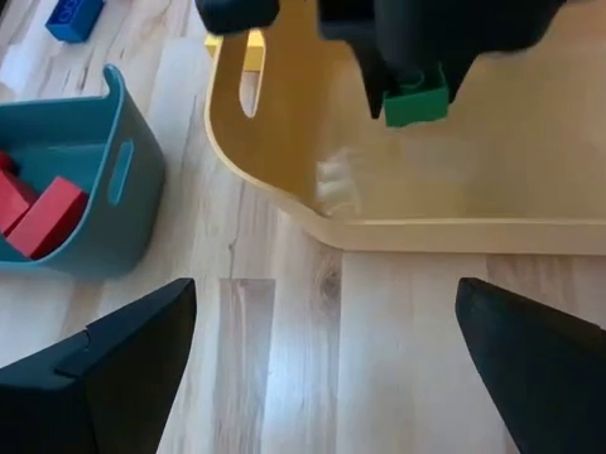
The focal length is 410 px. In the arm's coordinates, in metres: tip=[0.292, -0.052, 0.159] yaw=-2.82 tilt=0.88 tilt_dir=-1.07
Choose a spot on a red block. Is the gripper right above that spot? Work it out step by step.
Red block: at (44, 228)
Where the gripper would land: (360, 385)
Error right in the image ≈ -0.213 m
Error up in the image ≈ 0.106 m
Image right, in the arm's axes = (cos(yaw), sin(yaw)) = (cos(-2.82), sin(-2.82)) = (-0.949, -0.316)
Image up, in the arm's axes = (-sin(yaw), cos(yaw)) = (0.316, -0.949)
Move = error right * image right + error up * image up = -0.213 * (-0.949, -0.316) + 0.106 * (0.316, -0.949) = (0.236, -0.033) m
Target = tip + move = (0.292, -0.052) + (0.236, -0.033) = (0.528, -0.085) m
Distance to move = sqrt(0.236^2 + (-0.033)^2) = 0.238 m
Lined up (within 0.02 m)? 0.238 >= 0.02, so no
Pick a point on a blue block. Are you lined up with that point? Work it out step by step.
Blue block: at (83, 18)
Where the gripper would land: (360, 385)
Error right in the image ≈ -0.243 m
Error up in the image ≈ 0.347 m
Image right, in the arm's axes = (cos(yaw), sin(yaw)) = (cos(-2.82), sin(-2.82)) = (-0.949, -0.316)
Image up, in the arm's axes = (-sin(yaw), cos(yaw)) = (0.316, -0.949)
Move = error right * image right + error up * image up = -0.243 * (-0.949, -0.316) + 0.347 * (0.316, -0.949) = (0.340, -0.253) m
Target = tip + move = (0.292, -0.052) + (0.340, -0.253) = (0.632, -0.305) m
Distance to move = sqrt(0.340^2 + (-0.253)^2) = 0.424 m
Lined up (within 0.02 m)? 0.424 >= 0.02, so no
